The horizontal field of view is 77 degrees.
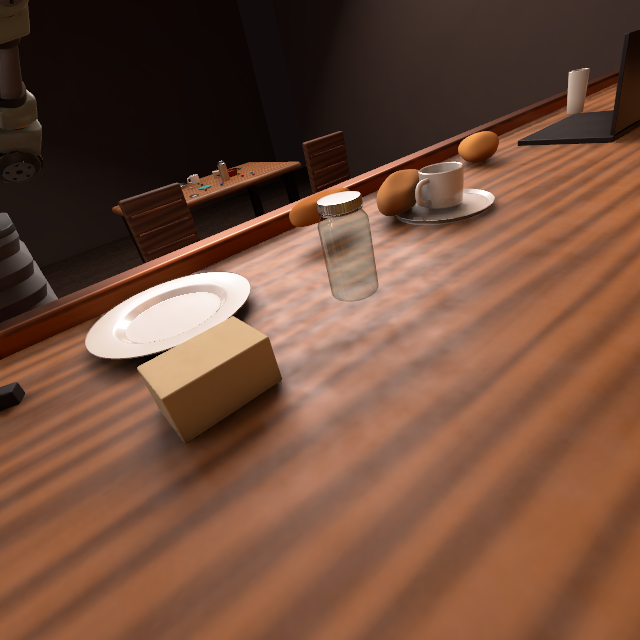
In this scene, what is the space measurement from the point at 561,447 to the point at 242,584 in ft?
0.828

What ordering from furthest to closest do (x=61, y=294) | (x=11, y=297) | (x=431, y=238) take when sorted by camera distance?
(x=61, y=294), (x=11, y=297), (x=431, y=238)

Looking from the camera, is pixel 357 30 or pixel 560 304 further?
pixel 357 30

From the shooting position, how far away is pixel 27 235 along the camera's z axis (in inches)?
202.19

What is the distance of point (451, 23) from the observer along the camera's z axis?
3538 mm

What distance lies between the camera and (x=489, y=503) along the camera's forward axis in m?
0.280

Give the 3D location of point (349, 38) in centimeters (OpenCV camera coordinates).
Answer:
(32.6, -310.9, 441.5)

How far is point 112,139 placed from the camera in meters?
5.416

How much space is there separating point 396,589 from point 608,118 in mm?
1417

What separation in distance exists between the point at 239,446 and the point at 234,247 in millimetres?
554

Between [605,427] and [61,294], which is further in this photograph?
[61,294]

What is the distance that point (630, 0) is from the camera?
103.53 inches

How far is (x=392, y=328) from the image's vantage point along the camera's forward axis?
1.610 feet

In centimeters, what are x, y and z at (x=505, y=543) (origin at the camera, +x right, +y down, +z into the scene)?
(11.9, 14.3, 25.6)

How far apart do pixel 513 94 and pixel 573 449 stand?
400.0 centimetres

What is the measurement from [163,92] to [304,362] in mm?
6489

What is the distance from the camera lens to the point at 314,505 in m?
0.307

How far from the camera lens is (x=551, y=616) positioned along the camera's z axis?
0.219 metres

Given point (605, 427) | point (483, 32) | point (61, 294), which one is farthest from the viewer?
point (61, 294)

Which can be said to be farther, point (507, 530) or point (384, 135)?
point (384, 135)

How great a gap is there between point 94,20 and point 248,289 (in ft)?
20.511

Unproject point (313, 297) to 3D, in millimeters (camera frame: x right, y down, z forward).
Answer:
(-10, -34, 606)

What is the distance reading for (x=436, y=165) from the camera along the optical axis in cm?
82.5
